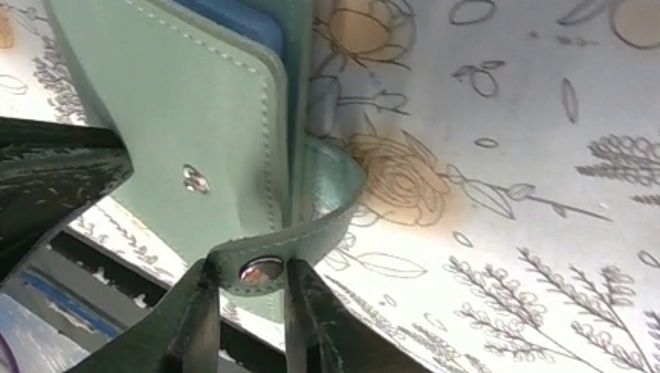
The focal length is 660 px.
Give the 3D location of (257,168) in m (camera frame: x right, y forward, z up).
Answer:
(-0.016, 0.140, 0.004)

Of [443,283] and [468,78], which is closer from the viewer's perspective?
[468,78]

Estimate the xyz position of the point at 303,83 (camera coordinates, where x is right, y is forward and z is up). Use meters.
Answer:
(-0.006, 0.139, 0.022)

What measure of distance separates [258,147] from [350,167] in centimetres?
2.8

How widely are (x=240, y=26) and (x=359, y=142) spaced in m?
0.037

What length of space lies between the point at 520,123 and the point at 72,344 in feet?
1.294

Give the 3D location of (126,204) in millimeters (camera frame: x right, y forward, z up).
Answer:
(-67, 210, -6)

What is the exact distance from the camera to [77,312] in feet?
1.217

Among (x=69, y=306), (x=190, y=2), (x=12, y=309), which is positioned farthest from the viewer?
(x=12, y=309)

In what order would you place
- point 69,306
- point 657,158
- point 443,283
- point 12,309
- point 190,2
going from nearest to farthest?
1. point 657,158
2. point 190,2
3. point 443,283
4. point 69,306
5. point 12,309

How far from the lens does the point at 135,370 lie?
0.268ft

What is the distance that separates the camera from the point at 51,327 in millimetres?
437

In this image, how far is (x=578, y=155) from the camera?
121 millimetres

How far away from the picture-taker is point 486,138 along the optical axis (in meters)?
0.129

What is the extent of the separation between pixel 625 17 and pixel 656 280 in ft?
0.180

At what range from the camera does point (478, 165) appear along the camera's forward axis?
0.443 ft

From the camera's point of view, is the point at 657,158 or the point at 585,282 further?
the point at 585,282

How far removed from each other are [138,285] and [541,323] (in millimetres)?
198

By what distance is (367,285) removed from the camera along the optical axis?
0.186m

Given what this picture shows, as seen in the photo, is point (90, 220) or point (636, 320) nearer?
point (636, 320)

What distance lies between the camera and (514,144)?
12.7cm

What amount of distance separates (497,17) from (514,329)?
0.082m

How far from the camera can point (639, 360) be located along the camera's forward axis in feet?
0.483
